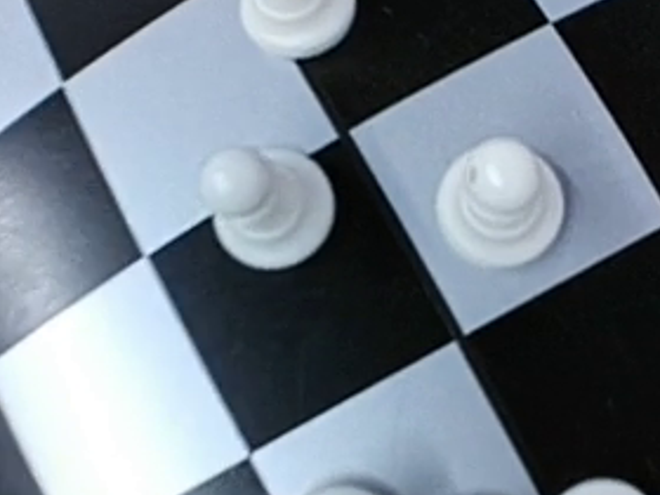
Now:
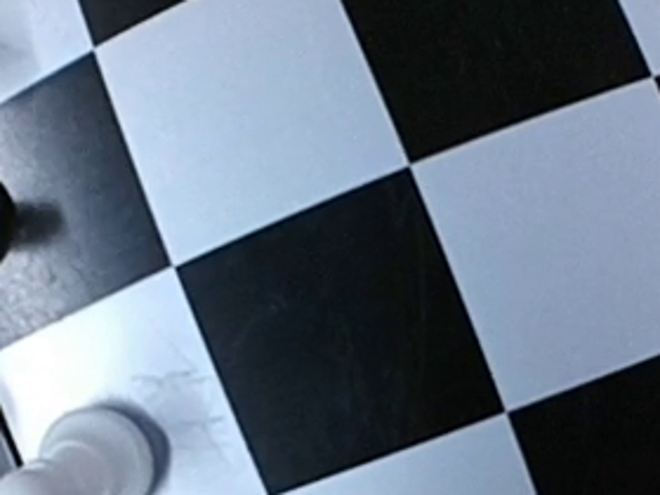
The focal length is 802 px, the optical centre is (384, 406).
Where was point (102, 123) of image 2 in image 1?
out of view
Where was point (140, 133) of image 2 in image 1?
out of view
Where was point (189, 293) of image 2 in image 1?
[570, 44]
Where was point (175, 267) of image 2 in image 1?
[552, 24]
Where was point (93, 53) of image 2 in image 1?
out of view
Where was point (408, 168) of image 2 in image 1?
out of view
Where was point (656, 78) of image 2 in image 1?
out of view
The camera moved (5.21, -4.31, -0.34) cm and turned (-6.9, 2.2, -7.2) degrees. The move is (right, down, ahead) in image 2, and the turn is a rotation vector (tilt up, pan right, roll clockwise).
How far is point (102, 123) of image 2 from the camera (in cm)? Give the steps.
Same point in image 1: out of view, so can't triangulate
Estimated depth ≈ 9.4 cm
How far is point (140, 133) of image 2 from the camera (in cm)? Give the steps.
Same point in image 1: out of view, so can't triangulate
Estimated depth ≈ 9.4 cm
